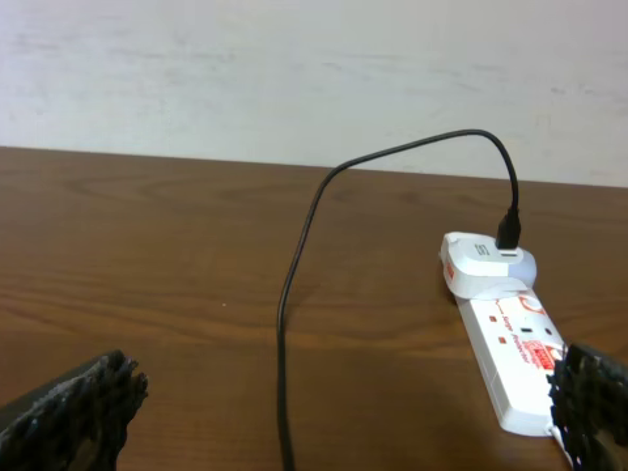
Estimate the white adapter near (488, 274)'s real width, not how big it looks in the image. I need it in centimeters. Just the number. 5.9
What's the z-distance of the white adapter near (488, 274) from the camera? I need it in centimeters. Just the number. 32.8
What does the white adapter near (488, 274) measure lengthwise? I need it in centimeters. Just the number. 15.7
